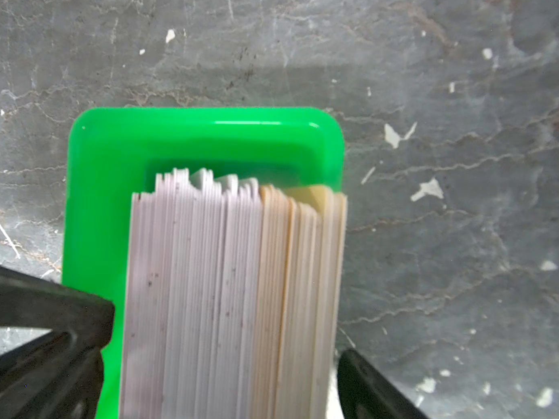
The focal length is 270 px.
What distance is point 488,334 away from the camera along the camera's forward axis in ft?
0.407

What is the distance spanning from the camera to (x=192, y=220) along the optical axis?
0.253ft

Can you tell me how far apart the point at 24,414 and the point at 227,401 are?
5.1cm

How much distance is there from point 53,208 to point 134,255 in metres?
0.098

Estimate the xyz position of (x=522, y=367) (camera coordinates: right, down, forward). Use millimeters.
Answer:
(87, 55, 124)

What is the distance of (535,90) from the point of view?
0.403 ft

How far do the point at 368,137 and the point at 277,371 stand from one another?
93 mm

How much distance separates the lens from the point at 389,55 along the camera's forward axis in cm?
12.4

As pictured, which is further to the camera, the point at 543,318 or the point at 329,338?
the point at 543,318

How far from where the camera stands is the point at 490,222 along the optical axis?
124 mm

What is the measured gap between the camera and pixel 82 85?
0.420 ft

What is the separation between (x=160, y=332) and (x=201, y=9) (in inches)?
5.32

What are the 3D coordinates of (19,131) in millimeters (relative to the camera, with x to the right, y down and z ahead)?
(-151, -43, 129)

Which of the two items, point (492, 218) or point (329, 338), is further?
point (492, 218)

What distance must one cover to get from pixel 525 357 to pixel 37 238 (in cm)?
22.9

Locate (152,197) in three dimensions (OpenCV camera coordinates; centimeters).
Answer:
(-3.9, -0.3, 7.8)

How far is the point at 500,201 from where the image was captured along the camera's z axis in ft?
0.405

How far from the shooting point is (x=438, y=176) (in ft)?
0.407

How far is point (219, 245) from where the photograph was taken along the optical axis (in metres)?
0.076

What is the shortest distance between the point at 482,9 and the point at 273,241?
4.74 inches

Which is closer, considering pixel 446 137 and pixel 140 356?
pixel 140 356
